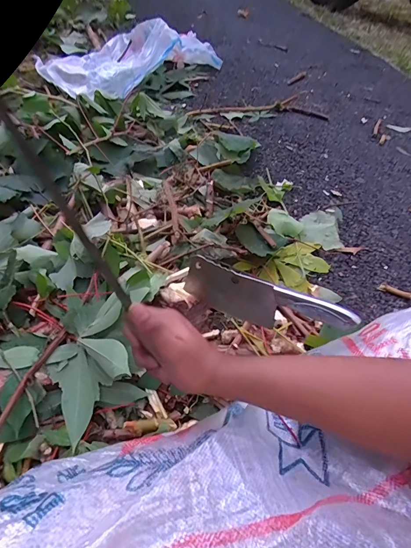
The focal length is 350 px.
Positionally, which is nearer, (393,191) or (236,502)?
(236,502)

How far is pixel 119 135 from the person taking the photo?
3.669 ft

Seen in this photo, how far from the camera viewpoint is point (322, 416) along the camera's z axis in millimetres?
361

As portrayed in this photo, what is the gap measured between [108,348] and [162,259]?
0.294 metres

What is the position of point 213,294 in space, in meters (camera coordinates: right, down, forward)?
(0.013, 0.036, 0.603)

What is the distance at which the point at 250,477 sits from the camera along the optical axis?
34.7 cm

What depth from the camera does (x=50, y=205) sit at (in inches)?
32.09

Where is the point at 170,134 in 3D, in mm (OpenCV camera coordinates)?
(-122, -484, 1202)

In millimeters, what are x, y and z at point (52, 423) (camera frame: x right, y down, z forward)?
(-239, 232, 541)

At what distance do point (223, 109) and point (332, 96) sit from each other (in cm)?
52.8

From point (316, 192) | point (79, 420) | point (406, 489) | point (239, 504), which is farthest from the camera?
point (316, 192)

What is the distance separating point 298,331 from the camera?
2.345 ft

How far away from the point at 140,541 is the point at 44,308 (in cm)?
44.3

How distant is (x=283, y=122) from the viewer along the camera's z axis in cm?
131.0

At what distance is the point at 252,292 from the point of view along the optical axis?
0.561 m

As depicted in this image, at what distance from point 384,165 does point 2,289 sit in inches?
45.27

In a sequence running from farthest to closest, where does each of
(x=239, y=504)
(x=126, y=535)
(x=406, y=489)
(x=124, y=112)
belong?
(x=124, y=112) → (x=406, y=489) → (x=239, y=504) → (x=126, y=535)

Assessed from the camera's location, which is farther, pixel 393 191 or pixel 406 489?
pixel 393 191

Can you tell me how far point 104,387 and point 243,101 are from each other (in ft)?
4.244

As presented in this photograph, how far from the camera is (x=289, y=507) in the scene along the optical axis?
0.337 metres

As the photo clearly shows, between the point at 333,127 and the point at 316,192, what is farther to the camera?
the point at 333,127

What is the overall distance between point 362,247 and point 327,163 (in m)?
0.381

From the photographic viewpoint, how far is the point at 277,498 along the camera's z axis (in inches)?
13.40
